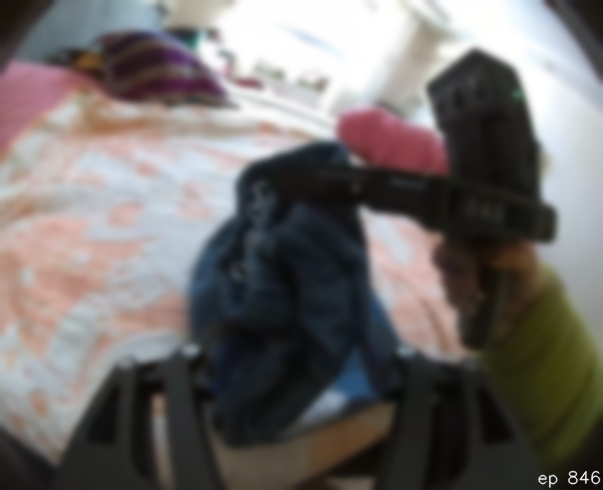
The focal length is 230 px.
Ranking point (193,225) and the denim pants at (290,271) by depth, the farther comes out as point (193,225).
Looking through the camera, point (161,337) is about 15.4 cm away.
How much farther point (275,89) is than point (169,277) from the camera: 212.7 cm.
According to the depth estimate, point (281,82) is 228.5 cm from the camera.
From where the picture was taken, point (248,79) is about 202.4 cm away.
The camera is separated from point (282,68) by 220.7 cm.
